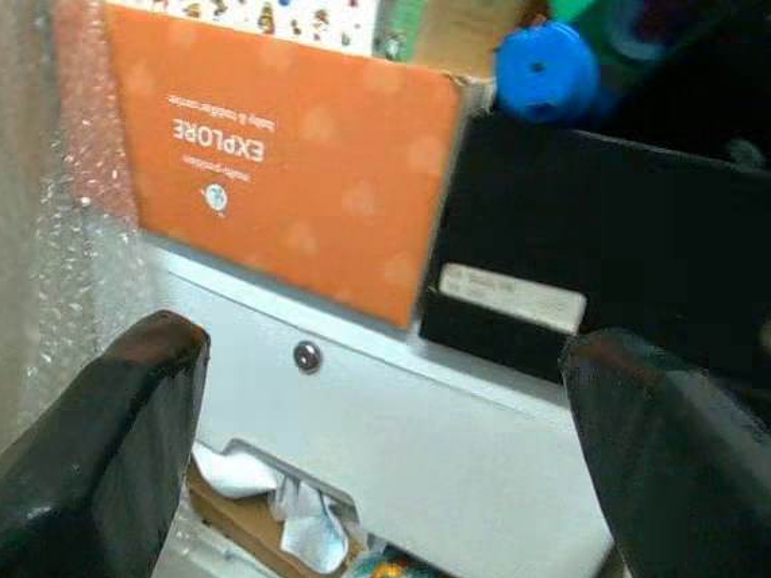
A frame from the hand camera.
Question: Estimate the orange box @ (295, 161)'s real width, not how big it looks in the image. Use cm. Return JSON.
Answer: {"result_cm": 13.3}

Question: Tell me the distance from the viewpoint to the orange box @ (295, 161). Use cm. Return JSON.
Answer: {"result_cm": 30.8}

